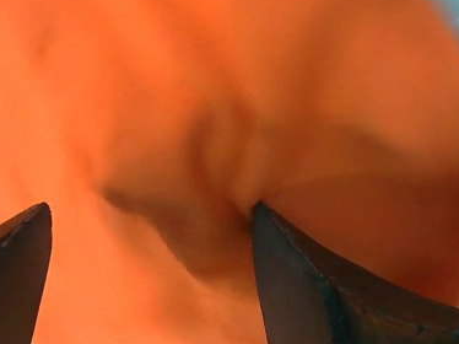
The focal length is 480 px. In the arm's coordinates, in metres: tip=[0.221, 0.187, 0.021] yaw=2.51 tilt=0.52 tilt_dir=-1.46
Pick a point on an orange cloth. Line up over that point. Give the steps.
Orange cloth: pixel (152, 48)
Going straight down, the gripper lands at: (158, 203)
Offset right in the image ≈ -0.003 m
Offset up in the image ≈ 0.050 m
Image right, in the arm's axes = (cos(yaw), sin(yaw)) = (cos(2.51), sin(2.51)) = (-0.807, 0.590)
Image up, in the arm's axes = (-sin(yaw), cos(yaw)) = (-0.590, -0.807)
Move = offset right × image right + offset up × image up = -0.003 × (-0.807, 0.590) + 0.050 × (-0.590, -0.807) = (-0.027, -0.042) m
Goal = tip + move = (0.221, 0.187) + (-0.027, -0.042) = (0.194, 0.145) m
Distance to move = √((-0.027)² + (-0.042)²) = 0.050 m
Lined up to begin with (within 0.02 m)? 0.050 ≥ 0.02, so no
